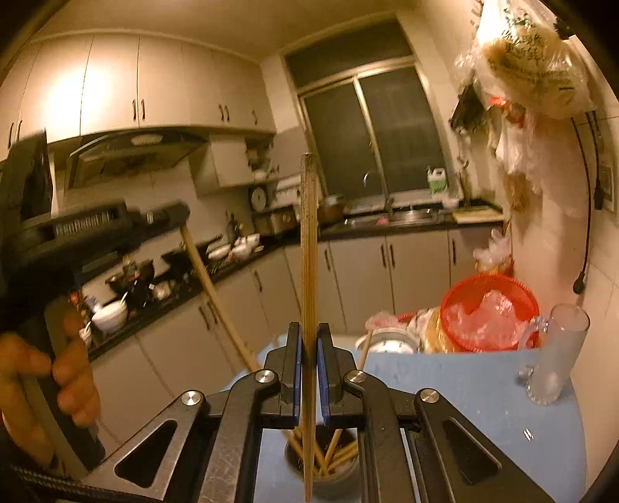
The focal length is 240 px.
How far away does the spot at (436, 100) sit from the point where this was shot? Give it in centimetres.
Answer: The depth is 121.4 centimetres.
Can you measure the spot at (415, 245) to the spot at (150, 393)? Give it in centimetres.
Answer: That's roughly 153.4 centimetres.
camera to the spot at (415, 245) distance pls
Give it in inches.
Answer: Estimated at 48.2 inches.
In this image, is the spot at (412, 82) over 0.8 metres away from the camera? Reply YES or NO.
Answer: YES
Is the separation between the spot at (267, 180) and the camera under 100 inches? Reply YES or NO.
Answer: YES
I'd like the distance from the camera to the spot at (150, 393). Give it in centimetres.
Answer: Depth: 77.6 centimetres.
